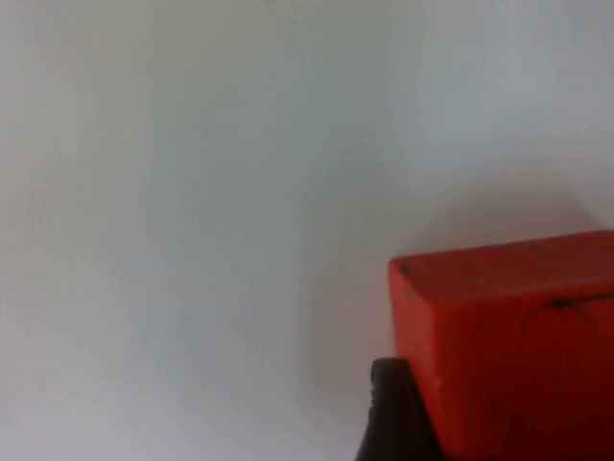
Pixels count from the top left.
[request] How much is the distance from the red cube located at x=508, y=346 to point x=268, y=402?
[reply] 2.6 inches
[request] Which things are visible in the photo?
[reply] A red block, a dark object at the bottom edge, and a pale surface
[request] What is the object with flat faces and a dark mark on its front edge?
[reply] A red block
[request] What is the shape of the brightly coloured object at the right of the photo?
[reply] It has a boxy shape with flat faces and fairly straight edges.
